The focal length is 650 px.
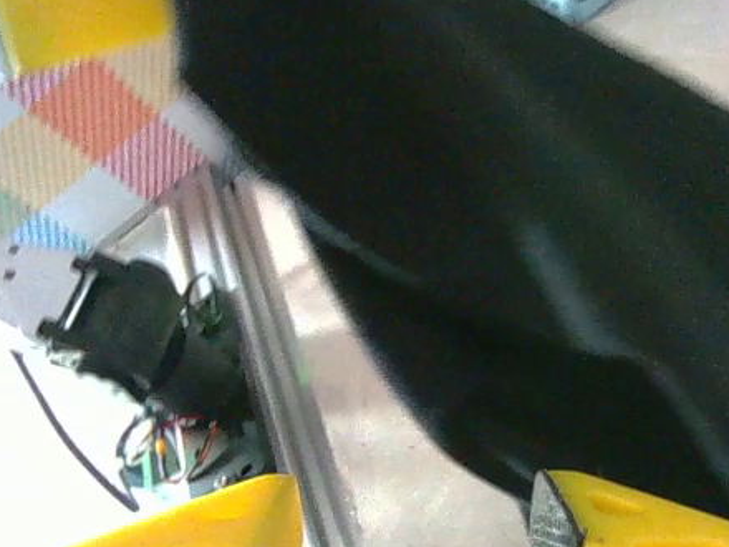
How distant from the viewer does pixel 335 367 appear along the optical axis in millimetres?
480

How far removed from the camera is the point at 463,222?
0.12m

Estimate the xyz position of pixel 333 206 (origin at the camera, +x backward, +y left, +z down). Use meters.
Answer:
(-0.114, 0.005, -0.012)

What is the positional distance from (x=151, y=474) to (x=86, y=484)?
8.3cm

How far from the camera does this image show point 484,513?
36.2 centimetres

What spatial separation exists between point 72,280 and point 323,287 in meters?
0.19

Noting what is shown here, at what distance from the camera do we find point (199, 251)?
0.66 meters

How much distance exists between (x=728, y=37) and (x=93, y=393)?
2.003 feet

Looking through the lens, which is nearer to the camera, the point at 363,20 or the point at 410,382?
the point at 363,20

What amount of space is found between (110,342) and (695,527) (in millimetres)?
404

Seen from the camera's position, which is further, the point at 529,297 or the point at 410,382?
the point at 410,382

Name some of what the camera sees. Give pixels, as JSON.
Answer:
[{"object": "shirt", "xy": [597, 244]}]

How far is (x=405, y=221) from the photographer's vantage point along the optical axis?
0.12 m

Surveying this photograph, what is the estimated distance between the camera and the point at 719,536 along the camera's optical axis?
68 mm

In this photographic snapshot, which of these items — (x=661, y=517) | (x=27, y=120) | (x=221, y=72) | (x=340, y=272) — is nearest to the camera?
(x=661, y=517)

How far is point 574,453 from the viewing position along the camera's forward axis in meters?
0.14

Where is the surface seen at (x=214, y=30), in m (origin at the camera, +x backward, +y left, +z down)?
(-0.099, 0.023, -0.037)

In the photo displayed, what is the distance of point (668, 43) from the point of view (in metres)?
0.47
